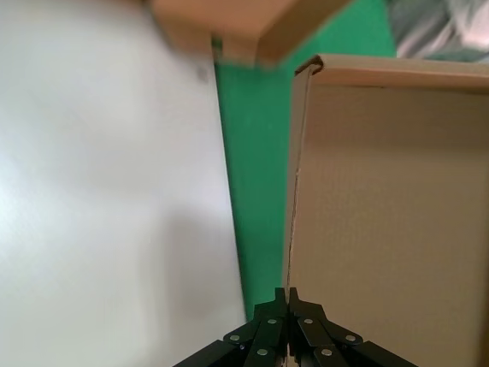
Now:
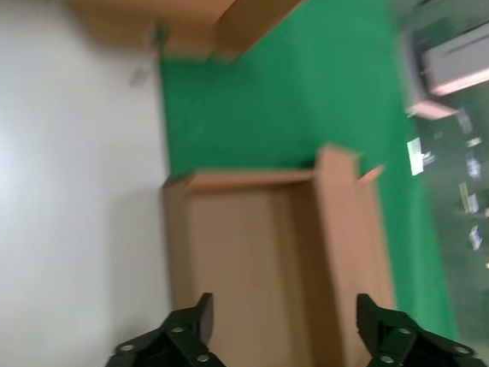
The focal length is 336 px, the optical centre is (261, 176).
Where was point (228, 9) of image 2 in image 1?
[268, 26]
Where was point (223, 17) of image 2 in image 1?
[263, 32]
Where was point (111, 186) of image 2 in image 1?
[183, 157]
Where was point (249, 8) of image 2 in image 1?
[285, 24]
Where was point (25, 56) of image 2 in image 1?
[123, 53]
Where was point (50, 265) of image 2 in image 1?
[141, 213]
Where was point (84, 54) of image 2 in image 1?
[162, 54]
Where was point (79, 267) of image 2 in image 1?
[162, 217]
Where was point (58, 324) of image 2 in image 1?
[148, 261]
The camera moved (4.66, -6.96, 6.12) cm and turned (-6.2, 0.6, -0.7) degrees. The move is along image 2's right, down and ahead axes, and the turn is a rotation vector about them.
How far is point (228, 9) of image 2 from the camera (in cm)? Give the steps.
Same point in image 1: (268, 26)
Lens distortion: small
Without the rotation = (268, 26) rotated by (6.2, -0.6, 0.7) degrees = (267, -20)
Shift in x = 267 − 228 = 39 px
Pixels from centre = 267 − 261 = 6 px
Depth = (focal length × move right − pixels from centre × move ahead) / shift = (336 × 4.66 − 6 × 6.12) / 39 = (1565.76 − 36.72) / 39 = 1529.04 / 39 = 39.2 cm
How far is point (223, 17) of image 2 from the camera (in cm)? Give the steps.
Same point in image 1: (263, 32)
Lens distortion: small
Without the rotation = (263, 32) rotated by (6.2, -0.6, 0.7) degrees = (262, -13)
Shift in x = 262 − 223 = 39 px
Pixels from centre = 262 − 261 = 1 px
Depth = (focal length × move right − pixels from centre × move ahead) / shift = (336 × 4.66 − 1 × 6.12) / 39 = (1565.76 − 6.12) / 39 = 1559.64 / 39 = 40.0 cm
